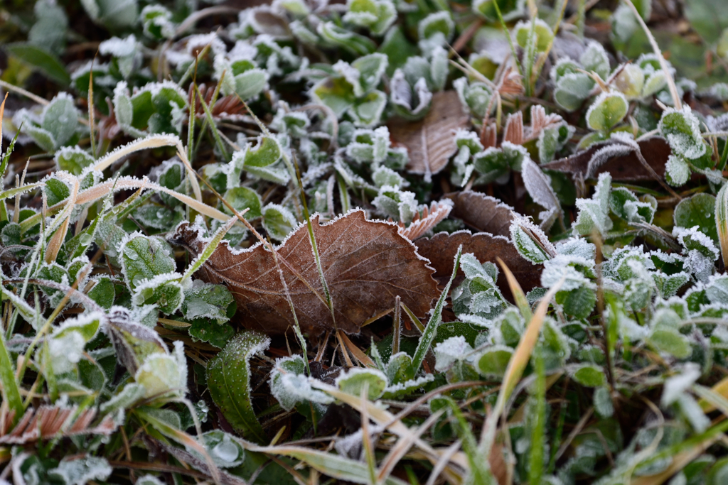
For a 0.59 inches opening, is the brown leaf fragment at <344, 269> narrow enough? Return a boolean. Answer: false
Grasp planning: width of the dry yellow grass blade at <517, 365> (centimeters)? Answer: 0.4 centimeters
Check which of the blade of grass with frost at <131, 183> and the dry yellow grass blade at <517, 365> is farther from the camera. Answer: the blade of grass with frost
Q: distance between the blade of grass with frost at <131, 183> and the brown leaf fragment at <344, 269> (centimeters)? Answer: 6.7 centimeters
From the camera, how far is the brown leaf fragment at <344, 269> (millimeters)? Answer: 219 millimeters
